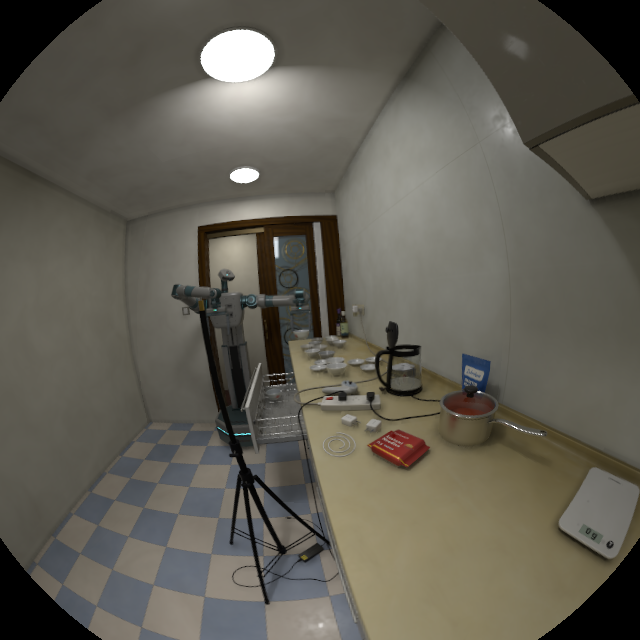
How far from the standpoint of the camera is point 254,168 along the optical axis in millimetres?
1622

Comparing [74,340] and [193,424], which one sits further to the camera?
[193,424]

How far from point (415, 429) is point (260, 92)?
66.21 inches

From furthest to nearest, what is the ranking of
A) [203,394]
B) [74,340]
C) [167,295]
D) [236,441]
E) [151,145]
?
[203,394] → [167,295] → [74,340] → [151,145] → [236,441]

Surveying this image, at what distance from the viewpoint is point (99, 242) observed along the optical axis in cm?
148.3

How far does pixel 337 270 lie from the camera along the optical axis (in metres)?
2.377

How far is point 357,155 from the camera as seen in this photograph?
152.0 centimetres

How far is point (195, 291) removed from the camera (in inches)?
53.70

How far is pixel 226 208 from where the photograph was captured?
7.029ft

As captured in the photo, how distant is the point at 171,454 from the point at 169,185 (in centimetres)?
247.6

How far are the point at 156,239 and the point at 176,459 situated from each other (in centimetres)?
225.7

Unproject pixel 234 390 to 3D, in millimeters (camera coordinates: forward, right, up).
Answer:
(2106, -836, -689)

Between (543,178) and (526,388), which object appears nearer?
(543,178)

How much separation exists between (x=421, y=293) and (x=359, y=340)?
3.378ft

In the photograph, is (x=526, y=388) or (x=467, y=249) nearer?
(x=526, y=388)

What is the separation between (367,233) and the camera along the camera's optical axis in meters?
1.607

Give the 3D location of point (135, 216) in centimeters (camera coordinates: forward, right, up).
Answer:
(189.9, -211.7, 118.7)

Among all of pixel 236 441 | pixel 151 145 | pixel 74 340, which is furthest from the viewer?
pixel 74 340

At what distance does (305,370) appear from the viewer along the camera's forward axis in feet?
4.381

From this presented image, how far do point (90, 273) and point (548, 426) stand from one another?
3044 millimetres

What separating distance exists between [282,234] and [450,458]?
7.601 ft

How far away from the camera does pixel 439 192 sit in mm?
775

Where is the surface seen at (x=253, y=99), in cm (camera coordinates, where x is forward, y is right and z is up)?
(84.3, -36.9, 122.3)
